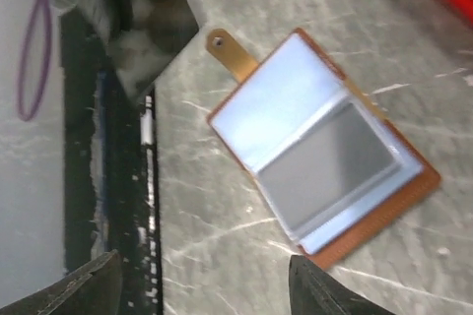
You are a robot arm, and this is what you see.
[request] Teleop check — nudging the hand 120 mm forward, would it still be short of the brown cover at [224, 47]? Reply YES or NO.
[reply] YES
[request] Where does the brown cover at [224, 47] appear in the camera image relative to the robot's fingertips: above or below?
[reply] Above
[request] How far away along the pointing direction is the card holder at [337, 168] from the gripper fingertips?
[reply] 13.3 cm
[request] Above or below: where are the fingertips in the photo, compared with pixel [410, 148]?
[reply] Below
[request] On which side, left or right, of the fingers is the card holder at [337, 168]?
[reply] Right
